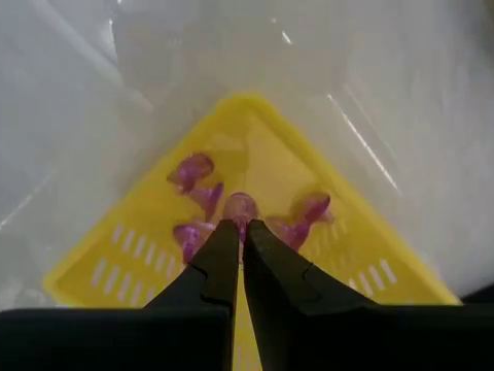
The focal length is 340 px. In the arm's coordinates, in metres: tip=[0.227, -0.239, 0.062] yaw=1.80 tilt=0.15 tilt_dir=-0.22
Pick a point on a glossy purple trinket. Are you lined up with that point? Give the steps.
Glossy purple trinket: at (238, 207)
Where the gripper would land: (243, 163)
Error right in the picture ≈ -0.001 m
Error up in the picture ≈ -0.023 m
Picture right, in the arm's axes = (cos(yaw), sin(yaw)) = (cos(1.80), sin(1.80)) = (-0.227, 0.974)
Picture up, in the arm's axes = (-sin(yaw), cos(yaw)) = (-0.974, -0.227)
Move = error right × picture right + error up × picture up = -0.001 × (-0.227, 0.974) + (-0.023) × (-0.974, -0.227) = (0.023, 0.004) m
Goal = tip + move = (0.227, -0.239) + (0.023, 0.004) = (0.250, -0.235) m
Length of the move = √(0.023² + 0.004²) = 0.023 m
Lined up (within 0.02 m)? 0.023 ≥ 0.02, so no
